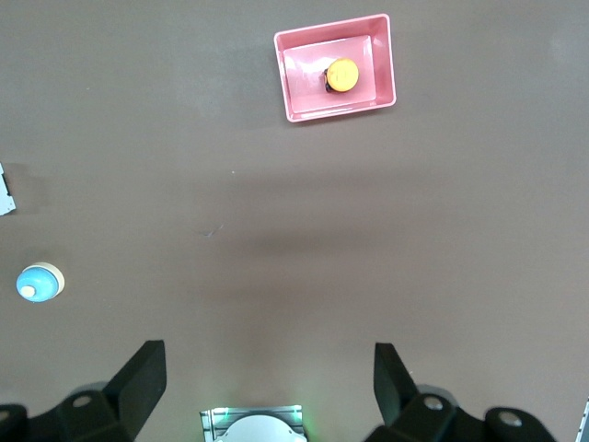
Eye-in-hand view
- The breaker located at x=6, y=192 to the yellow button located at x=342, y=75, how far?
(A) 53 cm (B) 26 cm
- (A) 53 cm
- The point at x=223, y=311 to the point at x=267, y=199, how far?
(A) 22 cm (B) 45 cm
- (A) 22 cm
- The point at x=77, y=141 to the point at x=346, y=267, how far?
(A) 24 cm (B) 47 cm (C) 12 cm
- (B) 47 cm
- The point at x=79, y=248 to the point at x=358, y=218, how far?
(A) 92 cm (B) 46 cm
- (B) 46 cm
- From the camera, how far is the point at x=358, y=218?
(A) 9 cm (B) 17 cm (C) 32 cm (D) 58 cm
- (D) 58 cm
- Seen from the camera, which is farther off, the yellow button located at x=342, y=75 or the breaker located at x=6, y=192?
(A) the breaker (B) the yellow button
- (A) the breaker
